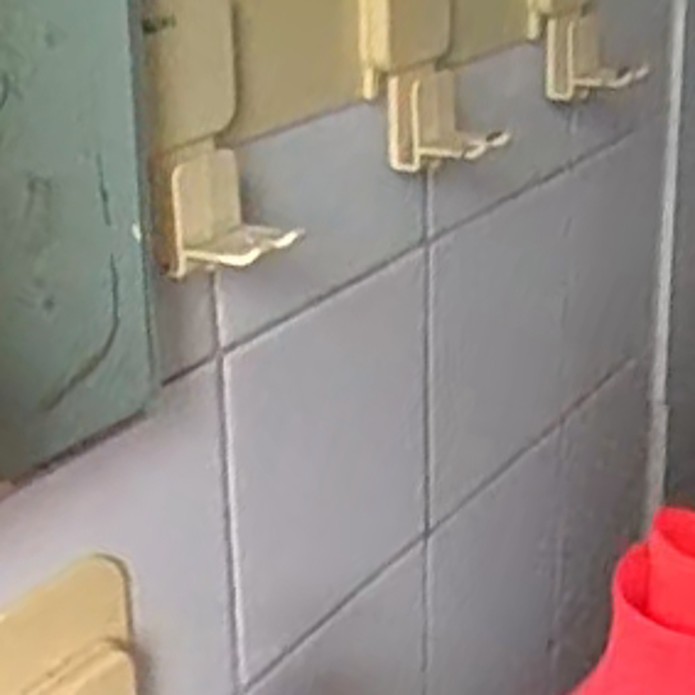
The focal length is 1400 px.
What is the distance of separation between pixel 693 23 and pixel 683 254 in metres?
0.291

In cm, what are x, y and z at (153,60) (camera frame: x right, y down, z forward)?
(-6.1, -9.1, 43.7)

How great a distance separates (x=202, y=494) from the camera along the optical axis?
0.553 m

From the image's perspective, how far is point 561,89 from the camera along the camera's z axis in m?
0.716

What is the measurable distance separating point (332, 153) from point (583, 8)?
18.8 centimetres

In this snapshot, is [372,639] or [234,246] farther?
[372,639]

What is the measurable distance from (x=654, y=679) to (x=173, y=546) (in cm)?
24.3

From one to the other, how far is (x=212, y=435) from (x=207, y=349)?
4.2cm

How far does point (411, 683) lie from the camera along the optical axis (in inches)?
30.12

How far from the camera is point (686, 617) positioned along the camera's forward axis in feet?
1.203

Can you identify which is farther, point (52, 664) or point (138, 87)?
point (52, 664)

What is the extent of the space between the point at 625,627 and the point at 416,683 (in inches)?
16.08

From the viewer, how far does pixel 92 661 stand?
48.7 centimetres

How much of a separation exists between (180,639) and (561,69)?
34.3 cm

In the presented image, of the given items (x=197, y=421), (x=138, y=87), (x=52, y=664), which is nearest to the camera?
(x=138, y=87)

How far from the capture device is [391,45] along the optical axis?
0.565 m

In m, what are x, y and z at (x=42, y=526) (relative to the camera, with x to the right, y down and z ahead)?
(-0.116, 0.068, 0.540)

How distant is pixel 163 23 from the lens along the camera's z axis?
17.17 inches

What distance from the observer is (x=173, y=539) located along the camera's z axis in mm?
556

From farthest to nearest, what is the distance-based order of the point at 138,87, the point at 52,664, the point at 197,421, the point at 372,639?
the point at 372,639 → the point at 197,421 → the point at 52,664 → the point at 138,87

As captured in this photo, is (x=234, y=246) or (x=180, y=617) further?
(x=180, y=617)

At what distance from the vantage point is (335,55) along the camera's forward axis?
0.546 m

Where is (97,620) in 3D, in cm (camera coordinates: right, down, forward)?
(-8.7, 9.5, 49.6)
